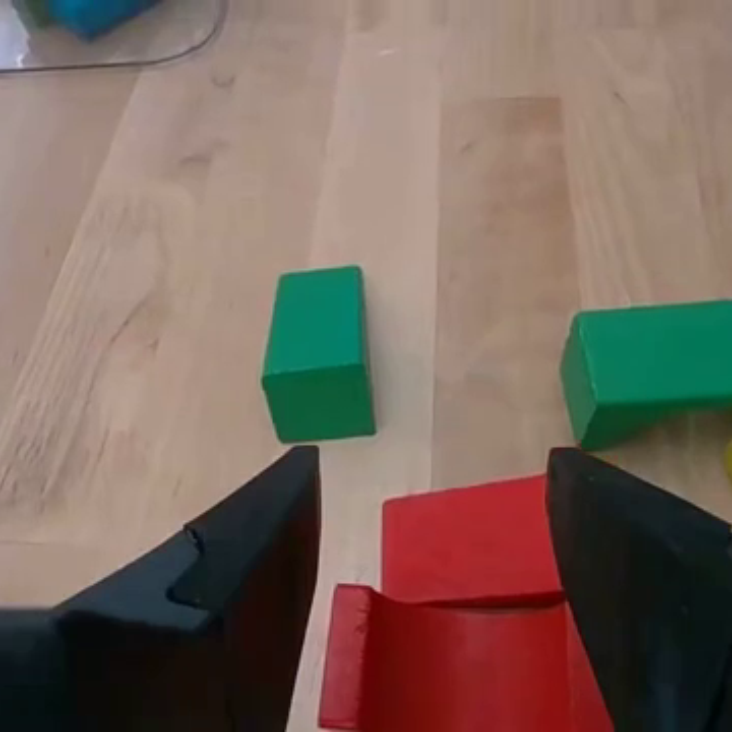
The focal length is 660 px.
If the red block @ column 470, row 608 is handed over to where the longer green block @ column 696, row 367 sits, which way does it travel in the image, left or right?
[a] right [b] left
Answer: [a] right
If this shot were printed on clear film and looked at from the front, would the longer green block @ column 696, row 367 appear on the left or right of the small green block @ column 320, row 352?
[a] right [b] left
Answer: [a] right
If a zoomed-in crop is centered on the small green block @ column 320, row 352 and I want it on the red block @ column 470, row 608 instead, which way do I slide the crop, right or left?
[a] right [b] left
Answer: [a] right
Measuring distance in pixels from the image's bottom edge, which of the longer green block @ column 696, row 367 or the red block @ column 470, row 608 is closer?
[a] the red block [b] the longer green block
Answer: [a] the red block
